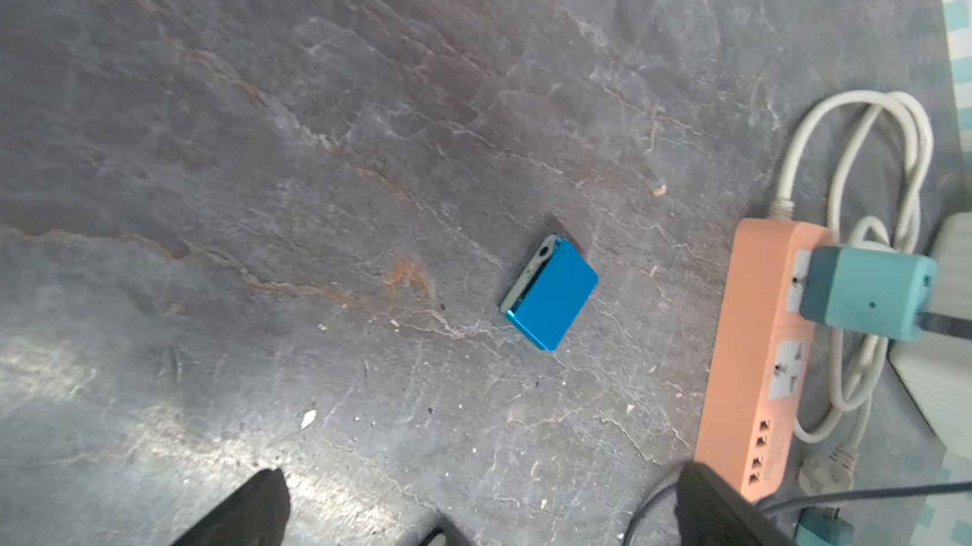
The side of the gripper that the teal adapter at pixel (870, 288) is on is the right.
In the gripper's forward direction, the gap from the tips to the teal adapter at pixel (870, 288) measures 11.3 cm.
